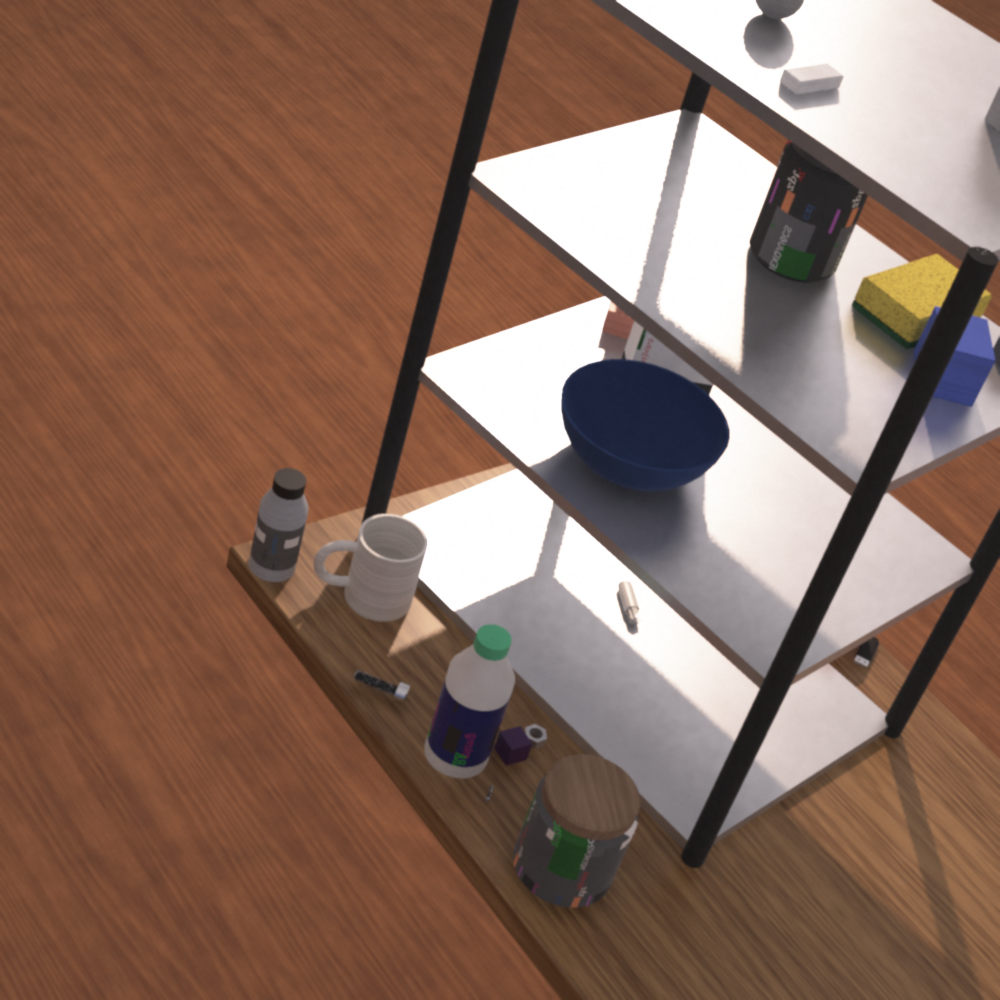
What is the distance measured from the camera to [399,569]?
1690 millimetres

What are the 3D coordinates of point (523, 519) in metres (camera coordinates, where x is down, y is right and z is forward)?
(0.020, 0.024, 1.874)

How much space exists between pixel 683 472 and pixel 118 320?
6.175 feet

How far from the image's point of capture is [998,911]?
1.640 m

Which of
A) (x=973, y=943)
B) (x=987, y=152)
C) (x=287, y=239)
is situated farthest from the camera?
(x=287, y=239)

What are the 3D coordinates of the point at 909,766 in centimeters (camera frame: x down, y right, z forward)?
(25.5, 39.2, 175.2)

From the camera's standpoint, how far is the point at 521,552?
1835 millimetres

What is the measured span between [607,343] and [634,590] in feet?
0.824

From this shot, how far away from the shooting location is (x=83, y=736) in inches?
98.80

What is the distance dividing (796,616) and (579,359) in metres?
0.429

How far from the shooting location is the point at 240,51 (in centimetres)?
404.4

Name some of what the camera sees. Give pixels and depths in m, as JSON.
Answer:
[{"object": "plug", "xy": [629, 602], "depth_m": 1.797}, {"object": "sponge", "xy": [908, 297], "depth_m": 1.493}]

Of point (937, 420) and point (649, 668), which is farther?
point (649, 668)

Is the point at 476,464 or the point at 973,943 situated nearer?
the point at 973,943

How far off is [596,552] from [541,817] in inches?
17.05

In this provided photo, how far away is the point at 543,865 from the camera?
1502 millimetres

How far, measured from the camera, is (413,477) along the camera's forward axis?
3.087 meters

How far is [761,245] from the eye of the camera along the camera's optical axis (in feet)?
4.999
